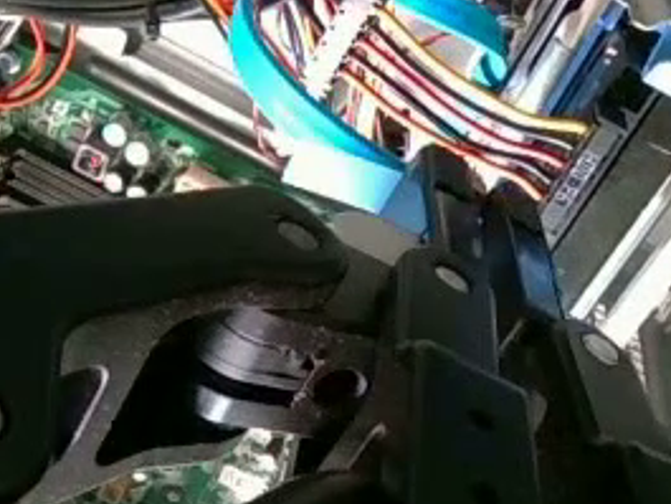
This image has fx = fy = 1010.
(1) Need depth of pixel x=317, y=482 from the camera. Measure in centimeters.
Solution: 8.8
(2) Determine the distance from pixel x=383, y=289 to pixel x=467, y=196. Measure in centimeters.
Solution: 3.8
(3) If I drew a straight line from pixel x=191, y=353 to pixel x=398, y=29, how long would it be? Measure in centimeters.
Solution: 8.5
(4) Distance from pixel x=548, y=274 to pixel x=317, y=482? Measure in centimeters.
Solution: 6.4
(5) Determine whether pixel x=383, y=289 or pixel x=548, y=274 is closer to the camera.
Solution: pixel x=383, y=289
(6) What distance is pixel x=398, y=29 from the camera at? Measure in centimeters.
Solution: 17.2
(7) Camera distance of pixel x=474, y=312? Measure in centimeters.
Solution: 11.6
